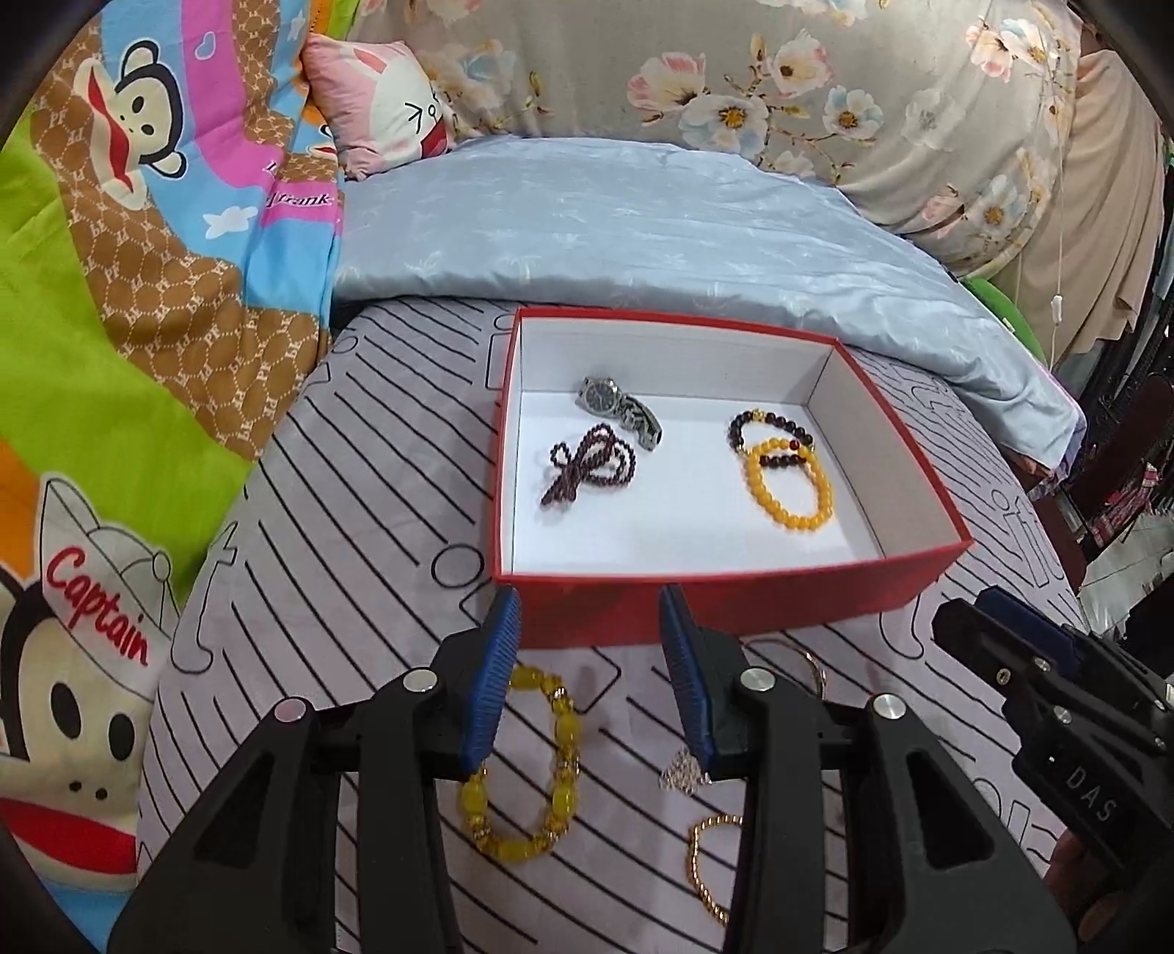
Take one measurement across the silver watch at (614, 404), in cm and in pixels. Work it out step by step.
True span: about 6.1 cm
Endpoints: (582, 384), (661, 435)
Span in the image = sqrt((661 - 582)^2 + (435 - 384)^2) = 94 px
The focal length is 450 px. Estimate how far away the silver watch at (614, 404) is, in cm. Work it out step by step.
Depth = focal length * true span / span in the image = 450 * 6.1 / 94 = 29.2 cm
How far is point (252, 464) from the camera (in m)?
0.288
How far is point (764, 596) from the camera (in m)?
0.164
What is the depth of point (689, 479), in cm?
26.3
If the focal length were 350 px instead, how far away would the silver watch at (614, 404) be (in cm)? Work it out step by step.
Depth = focal length * true span / span in the image = 350 * 6.1 / 94 = 22.7 cm
